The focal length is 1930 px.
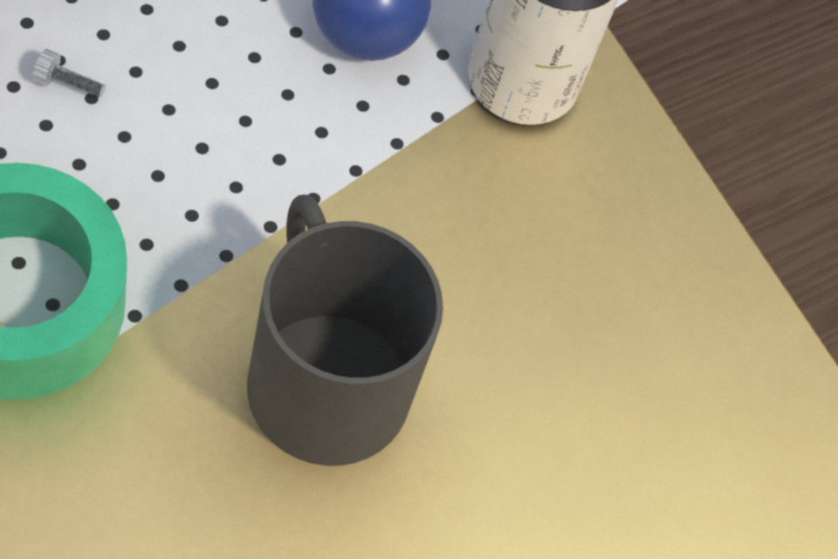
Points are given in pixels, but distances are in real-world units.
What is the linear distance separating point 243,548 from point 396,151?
24.9 centimetres

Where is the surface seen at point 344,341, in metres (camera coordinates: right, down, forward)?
(-0.039, 0.033, 1.017)

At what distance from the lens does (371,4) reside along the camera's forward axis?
1.050 m

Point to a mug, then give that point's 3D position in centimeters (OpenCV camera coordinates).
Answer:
[340, 328], at (-4.1, 2.6, 102.1)

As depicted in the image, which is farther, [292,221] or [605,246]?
[605,246]

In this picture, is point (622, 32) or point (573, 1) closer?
point (573, 1)

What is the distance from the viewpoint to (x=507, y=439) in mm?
1011

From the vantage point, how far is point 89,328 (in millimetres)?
950

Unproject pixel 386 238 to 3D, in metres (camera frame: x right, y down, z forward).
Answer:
(-0.016, -0.020, 0.939)

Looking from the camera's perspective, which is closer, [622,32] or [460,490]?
[460,490]

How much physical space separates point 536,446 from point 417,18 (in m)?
0.246

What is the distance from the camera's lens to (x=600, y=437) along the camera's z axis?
1.020 metres

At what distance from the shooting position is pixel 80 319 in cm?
95.2

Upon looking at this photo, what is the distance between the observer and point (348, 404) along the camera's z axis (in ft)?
3.016

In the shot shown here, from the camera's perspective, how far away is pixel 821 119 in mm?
2103

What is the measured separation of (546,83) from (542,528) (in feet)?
0.804

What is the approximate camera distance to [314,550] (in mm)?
967

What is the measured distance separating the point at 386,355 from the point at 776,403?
0.703 ft
